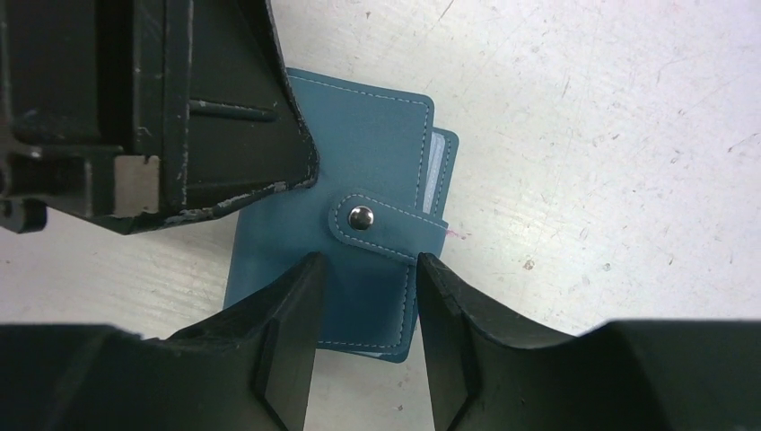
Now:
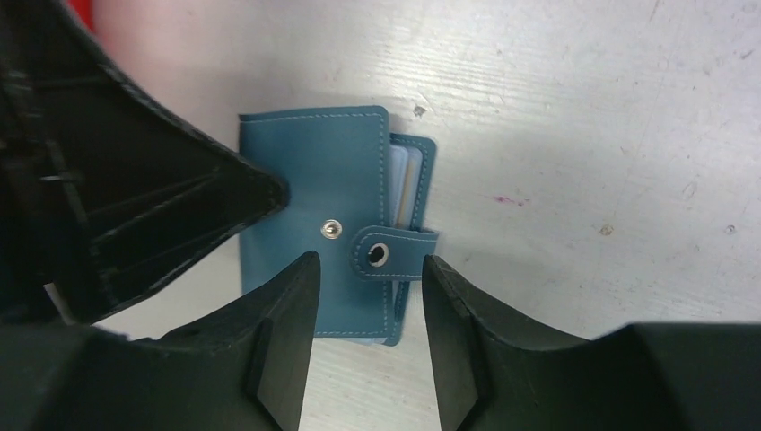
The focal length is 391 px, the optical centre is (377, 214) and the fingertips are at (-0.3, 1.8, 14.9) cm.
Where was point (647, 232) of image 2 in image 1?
[557, 267]
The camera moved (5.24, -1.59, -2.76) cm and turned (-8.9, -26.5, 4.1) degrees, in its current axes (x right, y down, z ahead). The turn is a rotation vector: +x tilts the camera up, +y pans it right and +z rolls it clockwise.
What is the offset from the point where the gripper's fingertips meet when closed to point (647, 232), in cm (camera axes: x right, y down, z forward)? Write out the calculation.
Same point in image 1: (557, 267)
Lens distortion: small
Without the rotation = (557, 267) rotated by (8.9, 26.5, -4.1) degrees = (863, 187)
Parallax in x = 863 - 647 = 216 px
Pixels from centre = 863 - 377 = 486 px
Depth = (focal length · move right - pixels from centre · move ahead) / parallax = (391 · 5.24 - 486 · (-2.76)) / 216 = (2048.84 - (-1341.36)) / 216 = 3390.2 / 216 = 15.7 cm
Right of the camera ≈ 11.0 cm
Down from the camera ≈ 0.7 cm
From the fingertips = (right, down, depth) - fingertips = (11.0, 0.7, 15.7) - (-0.3, 1.8, 14.9) = (11.3, -1.1, 0.8) cm
Between the fingers? no
